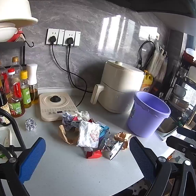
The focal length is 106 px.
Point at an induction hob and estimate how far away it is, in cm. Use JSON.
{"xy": [57, 105], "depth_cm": 48.5}
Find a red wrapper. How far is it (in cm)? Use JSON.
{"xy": [95, 154], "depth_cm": 30.5}
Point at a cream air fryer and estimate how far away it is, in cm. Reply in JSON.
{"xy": [119, 84], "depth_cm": 46.7}
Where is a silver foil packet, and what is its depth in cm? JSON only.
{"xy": [113, 147], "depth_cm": 32.5}
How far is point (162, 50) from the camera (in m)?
0.612
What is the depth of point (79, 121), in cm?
37.3
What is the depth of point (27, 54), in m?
0.423
